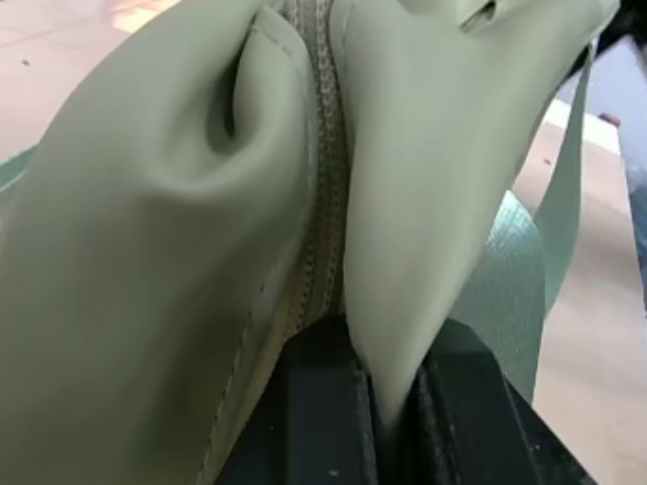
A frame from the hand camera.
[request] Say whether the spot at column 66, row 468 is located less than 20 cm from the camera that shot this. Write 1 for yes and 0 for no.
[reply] 1
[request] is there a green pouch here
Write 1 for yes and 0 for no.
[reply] 1
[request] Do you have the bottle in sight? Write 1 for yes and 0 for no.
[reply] 0
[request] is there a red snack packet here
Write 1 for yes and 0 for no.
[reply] 0
